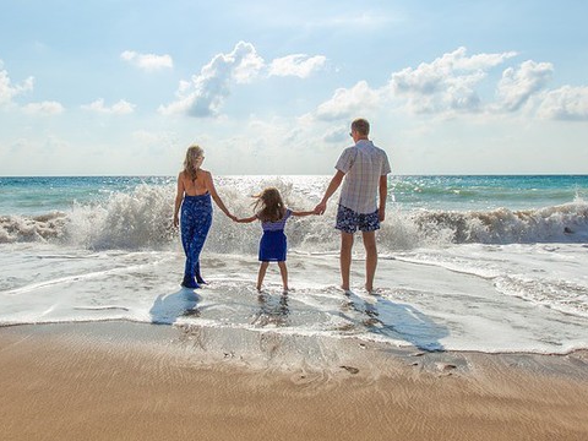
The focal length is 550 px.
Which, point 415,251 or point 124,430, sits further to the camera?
point 415,251

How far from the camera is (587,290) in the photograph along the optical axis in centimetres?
638

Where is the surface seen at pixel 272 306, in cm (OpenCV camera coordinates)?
(-21, 83, 528)

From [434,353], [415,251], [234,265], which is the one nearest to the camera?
[434,353]

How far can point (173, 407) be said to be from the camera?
286cm

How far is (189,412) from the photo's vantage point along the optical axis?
9.21ft

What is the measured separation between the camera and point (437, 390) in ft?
10.6

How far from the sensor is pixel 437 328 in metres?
4.60

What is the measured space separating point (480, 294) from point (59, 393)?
4640 millimetres

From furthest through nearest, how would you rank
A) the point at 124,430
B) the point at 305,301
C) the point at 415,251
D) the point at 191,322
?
1. the point at 415,251
2. the point at 305,301
3. the point at 191,322
4. the point at 124,430

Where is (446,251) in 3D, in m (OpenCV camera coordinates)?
(2.83, 0.58, 10.29)

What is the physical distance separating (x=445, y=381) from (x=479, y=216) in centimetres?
1040

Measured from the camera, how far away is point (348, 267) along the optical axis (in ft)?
20.3

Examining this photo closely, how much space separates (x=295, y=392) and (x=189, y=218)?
3727 mm

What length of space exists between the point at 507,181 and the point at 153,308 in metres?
57.3

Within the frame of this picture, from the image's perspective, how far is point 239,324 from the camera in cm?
463

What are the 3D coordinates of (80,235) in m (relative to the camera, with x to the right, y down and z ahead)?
(-4.53, 0.33, 11.46)

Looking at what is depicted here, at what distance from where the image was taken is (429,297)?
235 inches

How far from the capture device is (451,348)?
13.3ft

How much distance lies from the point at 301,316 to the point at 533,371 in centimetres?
196

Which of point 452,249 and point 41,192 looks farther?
point 41,192

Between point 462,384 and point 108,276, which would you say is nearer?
point 462,384

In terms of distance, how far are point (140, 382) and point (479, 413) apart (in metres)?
1.92
